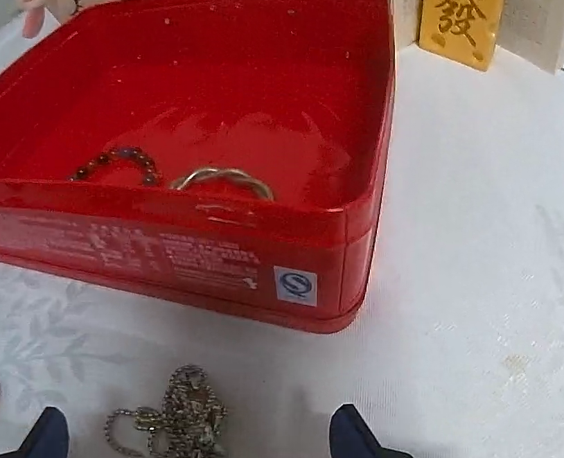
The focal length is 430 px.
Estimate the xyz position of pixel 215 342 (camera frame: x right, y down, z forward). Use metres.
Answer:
(-0.026, 0.046, 0.165)

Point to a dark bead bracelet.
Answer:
(120, 166)

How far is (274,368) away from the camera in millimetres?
156

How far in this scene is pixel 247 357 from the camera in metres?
0.160

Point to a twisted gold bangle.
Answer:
[224, 183]

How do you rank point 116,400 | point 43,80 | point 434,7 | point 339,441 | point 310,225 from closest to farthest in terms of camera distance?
1. point 339,441
2. point 310,225
3. point 116,400
4. point 43,80
5. point 434,7

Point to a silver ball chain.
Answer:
(186, 436)

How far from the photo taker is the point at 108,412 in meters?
0.145

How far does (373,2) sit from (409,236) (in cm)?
17.5

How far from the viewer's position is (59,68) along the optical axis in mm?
292

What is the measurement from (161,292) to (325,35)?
231mm

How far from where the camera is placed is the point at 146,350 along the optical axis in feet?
0.537

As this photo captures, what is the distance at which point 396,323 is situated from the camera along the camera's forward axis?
0.545ft

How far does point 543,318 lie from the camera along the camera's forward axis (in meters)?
0.162

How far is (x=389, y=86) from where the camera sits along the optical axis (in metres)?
0.159

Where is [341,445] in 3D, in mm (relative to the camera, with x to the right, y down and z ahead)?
(16, 50, 91)

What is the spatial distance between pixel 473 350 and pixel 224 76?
260mm

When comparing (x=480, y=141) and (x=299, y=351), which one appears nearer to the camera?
(x=299, y=351)

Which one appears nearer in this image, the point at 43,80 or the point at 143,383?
the point at 143,383

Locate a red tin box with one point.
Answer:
(130, 242)

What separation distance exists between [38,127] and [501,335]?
0.326 metres
